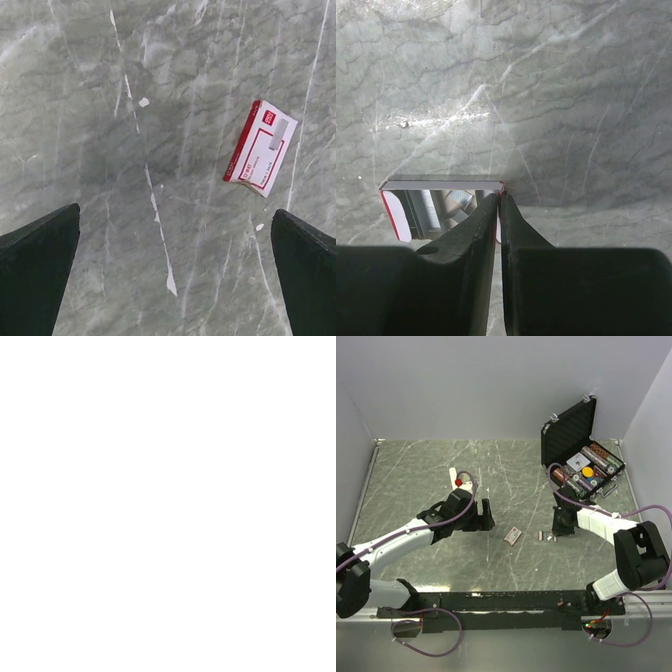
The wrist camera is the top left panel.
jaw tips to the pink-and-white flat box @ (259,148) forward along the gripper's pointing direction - 10.1 centimetres
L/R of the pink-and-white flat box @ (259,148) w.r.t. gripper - right
